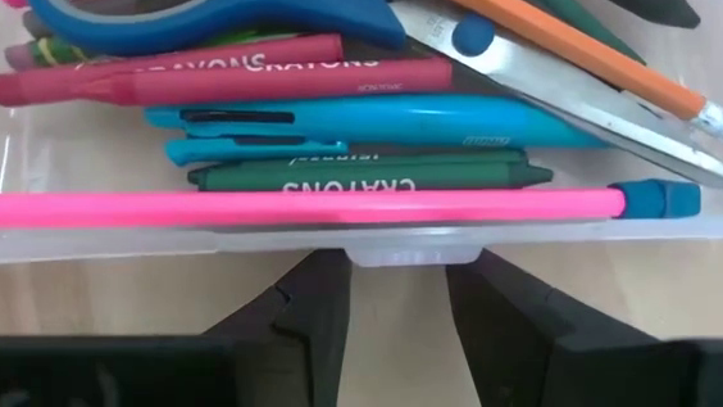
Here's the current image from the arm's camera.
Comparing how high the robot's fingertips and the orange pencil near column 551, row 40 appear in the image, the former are lower.
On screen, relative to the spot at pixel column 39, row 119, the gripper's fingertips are lower.
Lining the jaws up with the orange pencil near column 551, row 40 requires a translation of 4 cm right and 5 cm up.
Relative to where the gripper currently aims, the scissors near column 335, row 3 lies 2 cm left and 6 cm up.
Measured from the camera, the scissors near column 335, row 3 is 10 cm away.
